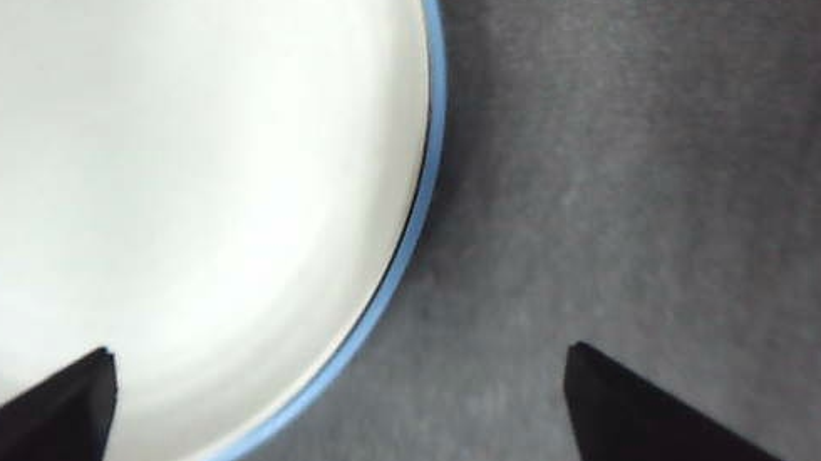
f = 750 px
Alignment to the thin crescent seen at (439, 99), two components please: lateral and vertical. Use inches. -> 1 to the right; 1 up
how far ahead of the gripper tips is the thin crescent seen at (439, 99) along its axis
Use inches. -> 3
